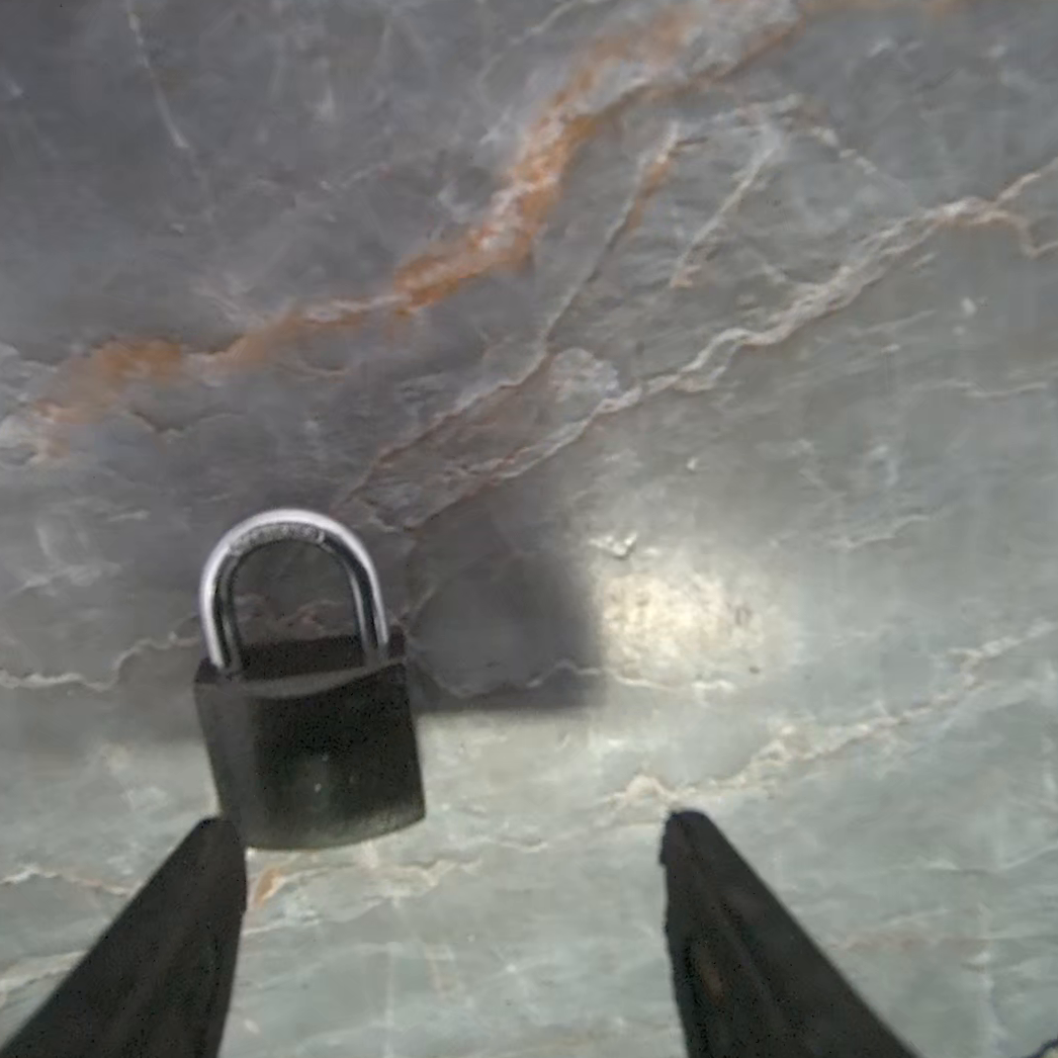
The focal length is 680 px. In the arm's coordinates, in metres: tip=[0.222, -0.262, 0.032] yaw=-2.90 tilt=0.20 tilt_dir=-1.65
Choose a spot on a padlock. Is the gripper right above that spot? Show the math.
Padlock: pixel (309, 724)
Spot straight below the gripper: (426, 793)
Error right in the picture ≈ -0.017 m
Error up in the picture ≈ 0.014 m
Picture right, in the arm's axes = (cos(yaw), sin(yaw)) = (cos(-2.90), sin(-2.90)) = (-0.971, -0.239)
Picture up, in the arm's axes = (-sin(yaw), cos(yaw)) = (0.239, -0.971)
Move = error right × picture right + error up × picture up = -0.017 × (-0.971, -0.239) + 0.014 × (0.239, -0.971) = (0.020, -0.010) m
New position = tip + move = (0.222, -0.262) + (0.020, -0.010) = (0.242, -0.272) m
Length of the move = √(0.020² + (-0.010)²) = 0.022 m
Lined up (within 0.02 m)? 0.022 ≥ 0.02, so no
